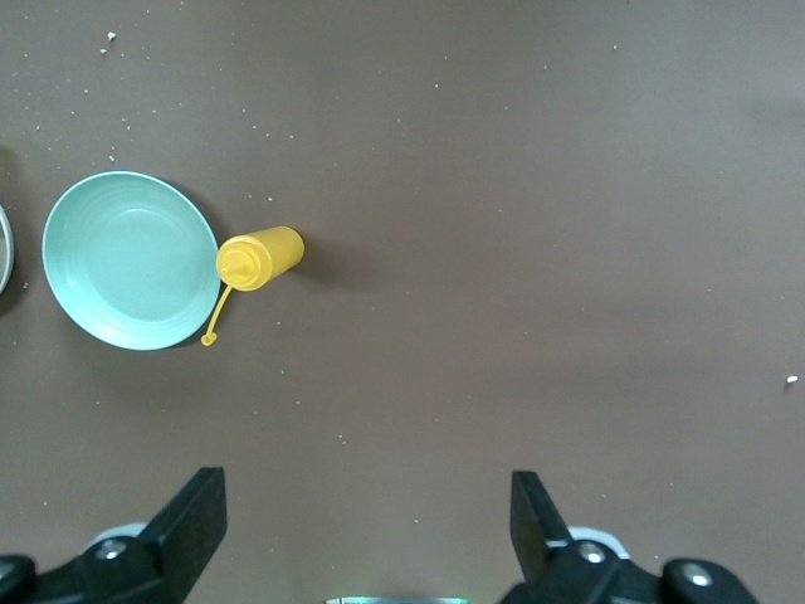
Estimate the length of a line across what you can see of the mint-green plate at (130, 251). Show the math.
Physical size ≈ 19.6 cm
Edge pixels: (131, 173), (131, 349)
Size in the image = 349 - 173 = 176 px
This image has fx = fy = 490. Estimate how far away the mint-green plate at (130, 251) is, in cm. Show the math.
Depth = focal length × physical size / size in the image = 490 × 19.6 / 176 = 54.6 cm
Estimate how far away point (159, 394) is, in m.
0.59
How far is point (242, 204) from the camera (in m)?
0.54
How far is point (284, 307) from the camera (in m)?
0.56
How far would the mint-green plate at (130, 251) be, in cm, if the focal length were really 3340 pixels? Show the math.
Depth = focal length × physical size / size in the image = 3340 × 19.6 / 176 = 372.0 cm
